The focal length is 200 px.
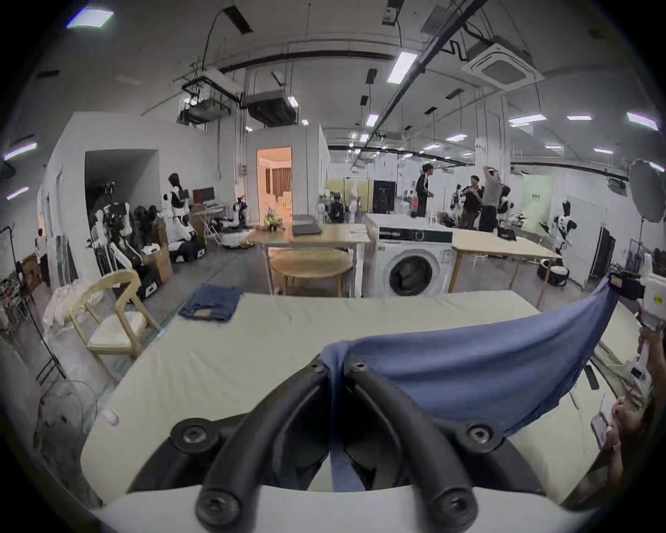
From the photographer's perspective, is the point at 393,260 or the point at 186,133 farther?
the point at 186,133

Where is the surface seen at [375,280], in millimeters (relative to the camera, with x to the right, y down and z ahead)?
(305, 96, 1409)

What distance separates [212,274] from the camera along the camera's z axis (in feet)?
8.001

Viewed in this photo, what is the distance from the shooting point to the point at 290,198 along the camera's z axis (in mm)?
5903

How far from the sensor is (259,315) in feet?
2.625

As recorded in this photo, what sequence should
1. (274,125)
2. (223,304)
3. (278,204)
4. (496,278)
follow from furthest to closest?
(278,204), (274,125), (496,278), (223,304)

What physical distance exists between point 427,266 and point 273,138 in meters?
5.976

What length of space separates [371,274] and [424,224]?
56.1 centimetres

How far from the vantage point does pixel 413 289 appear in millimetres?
1469

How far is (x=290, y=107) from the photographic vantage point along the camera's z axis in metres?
4.169

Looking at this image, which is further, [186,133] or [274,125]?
[274,125]

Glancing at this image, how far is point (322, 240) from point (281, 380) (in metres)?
1.012

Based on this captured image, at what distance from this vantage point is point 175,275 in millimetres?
2349

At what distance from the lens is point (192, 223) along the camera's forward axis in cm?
355.4

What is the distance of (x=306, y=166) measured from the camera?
5.452 metres

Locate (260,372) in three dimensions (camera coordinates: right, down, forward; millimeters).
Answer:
(-224, 324, 526)

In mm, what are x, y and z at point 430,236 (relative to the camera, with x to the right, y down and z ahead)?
(680, -218, 1260)

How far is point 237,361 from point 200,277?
236.2 centimetres

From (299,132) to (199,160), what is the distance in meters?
3.028

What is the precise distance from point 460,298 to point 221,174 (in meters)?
6.217

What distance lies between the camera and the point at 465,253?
4.156ft

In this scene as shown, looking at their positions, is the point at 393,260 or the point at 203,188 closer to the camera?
the point at 393,260

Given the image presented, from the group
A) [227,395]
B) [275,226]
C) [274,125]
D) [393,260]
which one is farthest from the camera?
[274,125]
